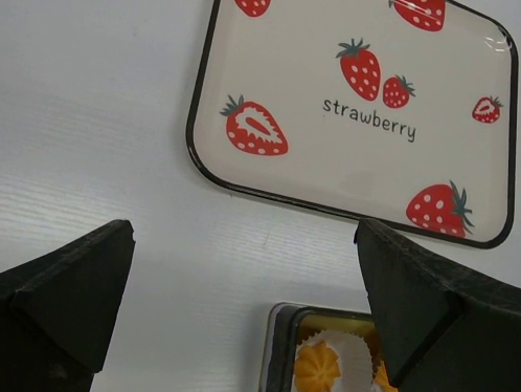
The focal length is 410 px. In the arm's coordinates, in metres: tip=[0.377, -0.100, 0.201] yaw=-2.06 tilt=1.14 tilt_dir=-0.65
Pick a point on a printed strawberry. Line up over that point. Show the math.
Printed strawberry: at (253, 131)
Where the gripper would land: (173, 252)
Gap right in the picture ≈ 0.064 m
Gap up in the picture ≈ 0.105 m
Picture right, in the arm's axes = (cos(yaw), sin(yaw)) = (cos(-2.06), sin(-2.06)) = (-0.470, -0.883)
Picture up, in the arm's axes = (-sin(yaw), cos(yaw)) = (0.883, -0.470)
Move = gap right * picture right + gap up * picture up = 0.064 * (-0.470, -0.883) + 0.105 * (0.883, -0.470) = (0.063, -0.106) m
Target = tip + move = (0.377, -0.100) + (0.063, -0.106) = (0.440, -0.206) m
Length of the move = sqrt(0.063^2 + (-0.106)^2) = 0.123 m
Lined up before moving (within 0.02 m)? 0.123 >= 0.02, so no
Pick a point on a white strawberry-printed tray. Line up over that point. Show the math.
White strawberry-printed tray: at (356, 94)
Where the gripper would land: (173, 252)
Gap right in the picture ≈ 0.170 m
Gap up in the picture ≈ 0.155 m
Picture right, in the arm's axes = (cos(yaw), sin(yaw)) = (cos(-2.06), sin(-2.06)) = (-0.470, -0.883)
Picture up, in the arm's axes = (-sin(yaw), cos(yaw)) = (0.883, -0.470)
Move = gap right * picture right + gap up * picture up = 0.170 * (-0.470, -0.883) + 0.155 * (0.883, -0.470) = (0.057, -0.223) m
Target = tip + move = (0.377, -0.100) + (0.057, -0.223) = (0.434, -0.323) m
Length of the move = sqrt(0.057^2 + (-0.223)^2) = 0.230 m
Lined up before moving (within 0.02 m)? 0.230 >= 0.02, so no
